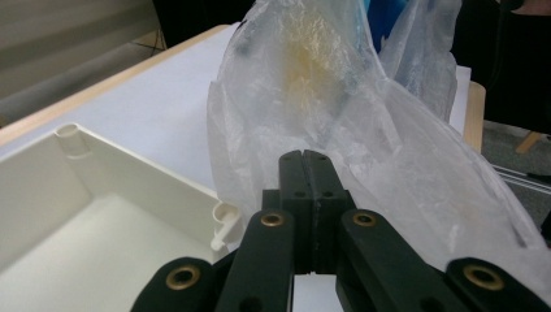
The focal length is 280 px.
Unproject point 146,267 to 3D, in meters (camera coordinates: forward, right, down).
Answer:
(0.238, -0.110, 0.094)

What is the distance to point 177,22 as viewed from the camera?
1.42 meters

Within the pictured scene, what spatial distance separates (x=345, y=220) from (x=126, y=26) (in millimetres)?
1904

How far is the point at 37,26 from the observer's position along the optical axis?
1.21 m

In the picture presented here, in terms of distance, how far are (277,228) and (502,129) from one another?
1.81 meters

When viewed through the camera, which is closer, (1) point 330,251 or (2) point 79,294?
(1) point 330,251

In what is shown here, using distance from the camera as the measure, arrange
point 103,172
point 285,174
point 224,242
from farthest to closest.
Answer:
point 103,172
point 224,242
point 285,174

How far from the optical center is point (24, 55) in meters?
1.21

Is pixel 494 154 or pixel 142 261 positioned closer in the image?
pixel 142 261

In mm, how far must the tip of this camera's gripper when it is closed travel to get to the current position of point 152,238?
199

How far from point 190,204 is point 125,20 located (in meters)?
1.75

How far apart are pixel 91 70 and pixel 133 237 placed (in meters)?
1.95

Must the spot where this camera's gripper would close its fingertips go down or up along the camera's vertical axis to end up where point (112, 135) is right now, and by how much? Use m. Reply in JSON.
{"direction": "up", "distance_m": 0.034}

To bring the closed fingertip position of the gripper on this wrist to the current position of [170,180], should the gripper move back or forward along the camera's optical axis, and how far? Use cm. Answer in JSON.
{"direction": "forward", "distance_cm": 9.7}

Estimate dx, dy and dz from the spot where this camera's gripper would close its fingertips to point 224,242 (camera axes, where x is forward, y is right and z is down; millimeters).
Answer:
(57, -41, 45)

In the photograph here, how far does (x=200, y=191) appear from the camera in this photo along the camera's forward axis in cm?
19.6

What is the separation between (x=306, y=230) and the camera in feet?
0.27

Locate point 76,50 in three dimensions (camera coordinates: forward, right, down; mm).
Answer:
(1390, -992, -528)

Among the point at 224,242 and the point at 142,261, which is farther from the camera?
the point at 142,261

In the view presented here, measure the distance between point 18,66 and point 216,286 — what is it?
5.366ft

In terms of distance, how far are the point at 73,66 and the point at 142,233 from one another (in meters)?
1.55

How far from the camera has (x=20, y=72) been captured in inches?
47.87

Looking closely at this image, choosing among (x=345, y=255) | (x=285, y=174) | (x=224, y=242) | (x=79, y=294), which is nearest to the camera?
(x=345, y=255)

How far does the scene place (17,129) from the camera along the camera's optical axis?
395mm

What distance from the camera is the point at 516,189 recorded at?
3.779 feet

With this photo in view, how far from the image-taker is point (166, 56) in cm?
56.0

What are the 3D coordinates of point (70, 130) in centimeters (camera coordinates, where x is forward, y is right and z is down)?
(24.7, -18.1, -2.3)
